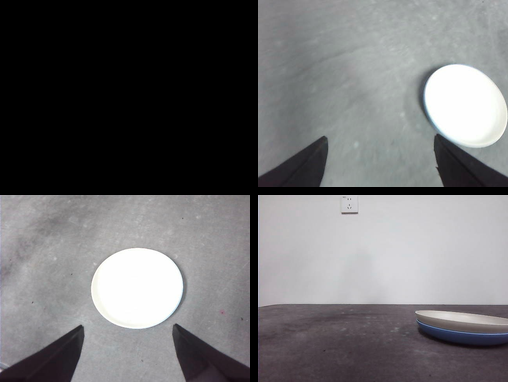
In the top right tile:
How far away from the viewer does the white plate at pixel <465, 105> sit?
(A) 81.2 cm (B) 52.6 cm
B
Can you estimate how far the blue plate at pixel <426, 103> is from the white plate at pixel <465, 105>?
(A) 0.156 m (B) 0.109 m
B
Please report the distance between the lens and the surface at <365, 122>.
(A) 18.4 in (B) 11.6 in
A
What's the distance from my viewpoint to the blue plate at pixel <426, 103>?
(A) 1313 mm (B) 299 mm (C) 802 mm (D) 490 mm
D
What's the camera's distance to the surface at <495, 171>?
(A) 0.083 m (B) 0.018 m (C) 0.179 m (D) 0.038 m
A
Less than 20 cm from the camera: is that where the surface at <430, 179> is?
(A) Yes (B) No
B
